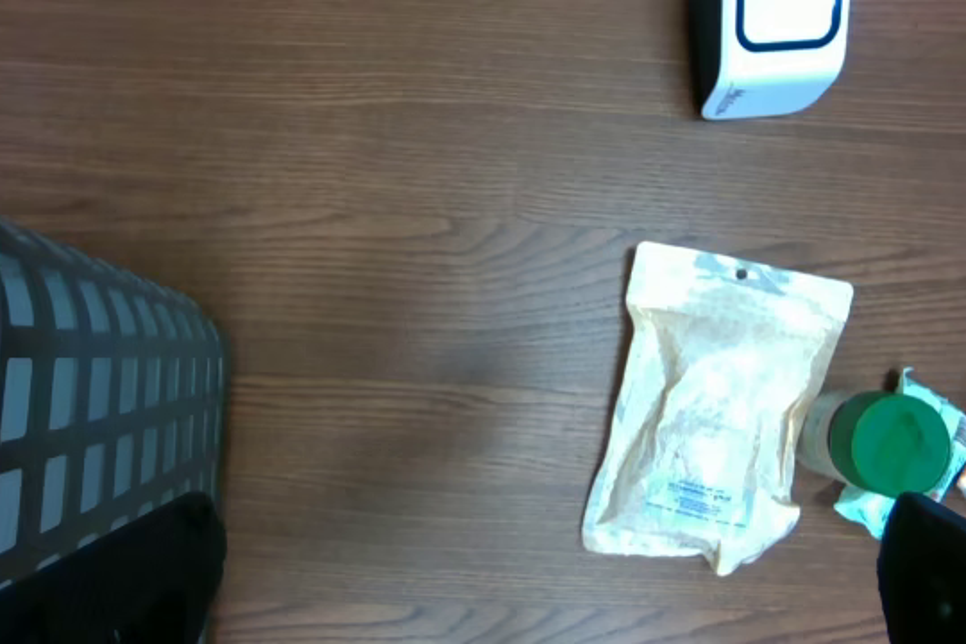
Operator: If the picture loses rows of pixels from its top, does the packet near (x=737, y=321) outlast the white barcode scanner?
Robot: Yes.
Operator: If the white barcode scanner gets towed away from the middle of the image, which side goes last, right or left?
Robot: Left.
